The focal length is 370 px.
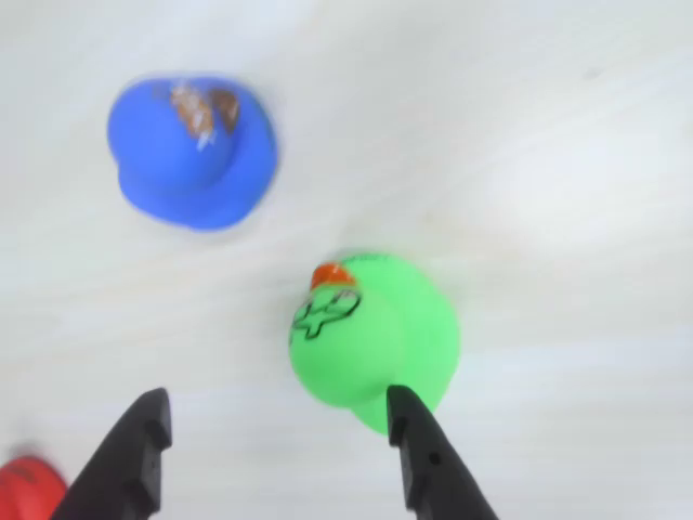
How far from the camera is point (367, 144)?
15.4 centimetres

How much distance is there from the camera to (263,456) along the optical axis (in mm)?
175

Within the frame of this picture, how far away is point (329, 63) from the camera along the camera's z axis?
156mm

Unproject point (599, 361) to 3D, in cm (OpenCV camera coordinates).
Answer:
(10.1, 2.7, 13.4)

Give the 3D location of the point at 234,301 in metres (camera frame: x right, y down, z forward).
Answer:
(-0.038, 0.008, 0.173)

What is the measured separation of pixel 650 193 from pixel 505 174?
0.046 m

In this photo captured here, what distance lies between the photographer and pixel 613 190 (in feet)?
0.426

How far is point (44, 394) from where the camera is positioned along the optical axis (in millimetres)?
209

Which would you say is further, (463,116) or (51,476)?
(51,476)

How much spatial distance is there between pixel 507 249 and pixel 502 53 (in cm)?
7.2

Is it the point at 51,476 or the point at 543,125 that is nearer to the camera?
the point at 543,125

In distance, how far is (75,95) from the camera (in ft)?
0.641

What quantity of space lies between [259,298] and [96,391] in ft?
0.350

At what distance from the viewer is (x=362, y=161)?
0.506 ft

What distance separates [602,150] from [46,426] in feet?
0.955

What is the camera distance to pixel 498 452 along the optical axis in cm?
14.7

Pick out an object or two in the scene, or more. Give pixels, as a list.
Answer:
- green duck (373, 332)
- blue duck (192, 153)

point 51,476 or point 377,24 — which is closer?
point 377,24
